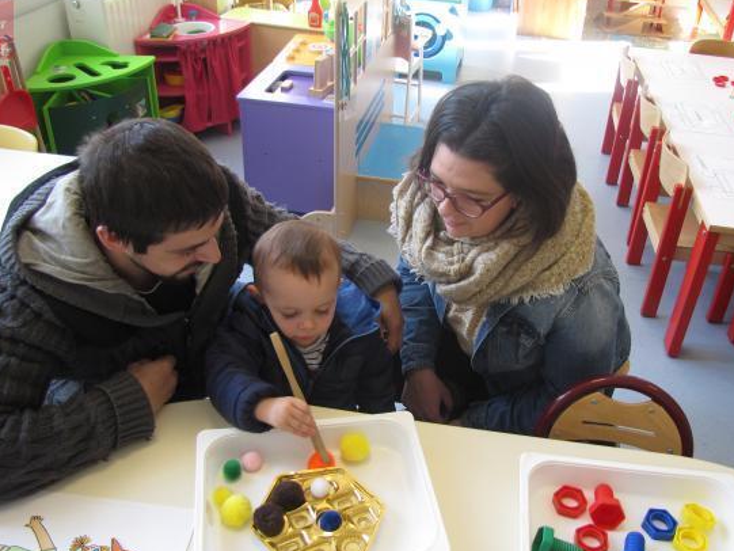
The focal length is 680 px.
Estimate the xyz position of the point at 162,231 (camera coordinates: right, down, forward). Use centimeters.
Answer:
(-27, -6, 90)

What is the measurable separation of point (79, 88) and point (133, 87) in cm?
21

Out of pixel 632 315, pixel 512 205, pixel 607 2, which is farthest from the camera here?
pixel 607 2

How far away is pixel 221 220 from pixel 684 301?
67.7 inches

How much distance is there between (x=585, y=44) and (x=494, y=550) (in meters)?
4.90

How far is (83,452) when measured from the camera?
93cm

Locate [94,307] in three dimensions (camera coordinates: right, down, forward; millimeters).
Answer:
(-375, 44, 947)

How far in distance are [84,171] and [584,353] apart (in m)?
0.82

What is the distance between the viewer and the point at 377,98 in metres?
3.08

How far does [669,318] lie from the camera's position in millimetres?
2481

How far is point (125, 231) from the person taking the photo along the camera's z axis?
0.90 m

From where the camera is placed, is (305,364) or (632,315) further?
(632,315)

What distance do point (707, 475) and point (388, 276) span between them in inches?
24.4

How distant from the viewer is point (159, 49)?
3291 millimetres

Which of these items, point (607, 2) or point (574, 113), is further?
point (607, 2)

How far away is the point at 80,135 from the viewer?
2728 millimetres

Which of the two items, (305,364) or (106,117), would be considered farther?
(106,117)

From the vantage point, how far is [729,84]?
2.86 meters

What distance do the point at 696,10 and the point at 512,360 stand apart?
17.2 feet

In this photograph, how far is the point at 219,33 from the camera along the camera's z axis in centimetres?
334

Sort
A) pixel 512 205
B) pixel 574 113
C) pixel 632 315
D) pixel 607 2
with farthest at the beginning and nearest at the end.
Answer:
pixel 607 2 → pixel 574 113 → pixel 632 315 → pixel 512 205

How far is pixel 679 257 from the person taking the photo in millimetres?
2387

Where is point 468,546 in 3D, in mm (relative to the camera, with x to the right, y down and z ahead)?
(131, 347, 875)
